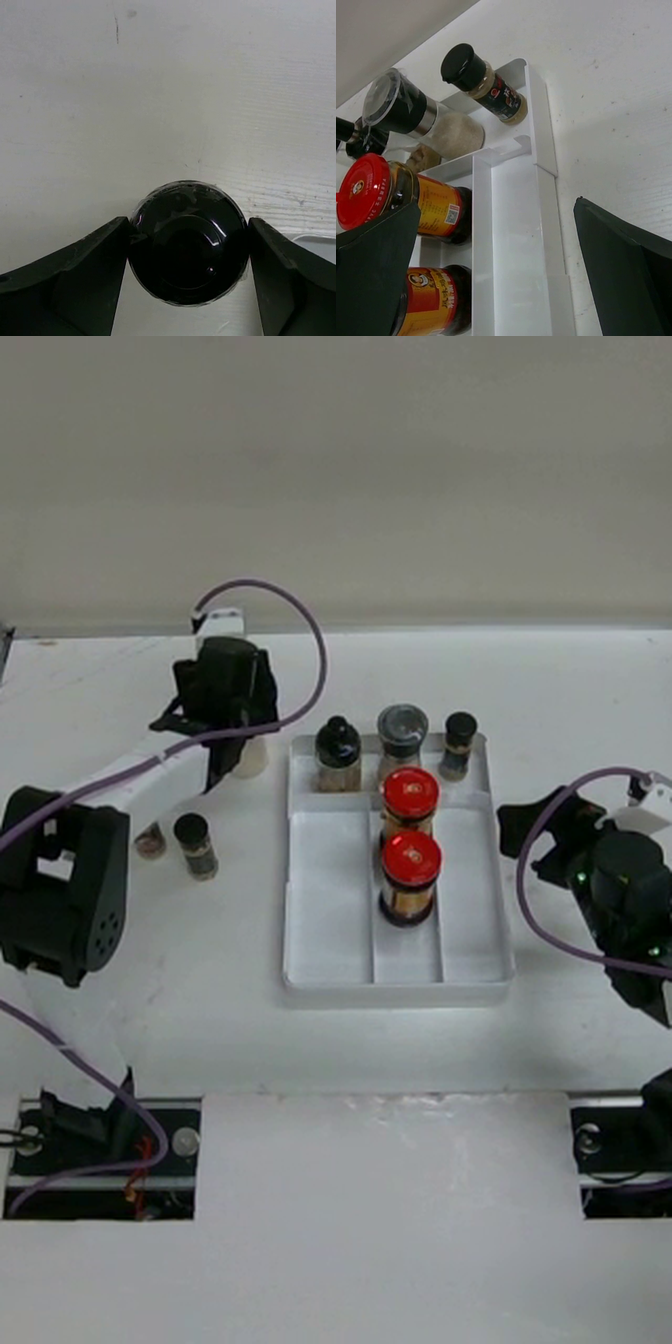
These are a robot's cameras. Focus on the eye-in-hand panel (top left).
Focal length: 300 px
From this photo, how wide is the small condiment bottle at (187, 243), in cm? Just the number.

5.1

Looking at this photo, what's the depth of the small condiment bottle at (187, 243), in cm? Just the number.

12.7

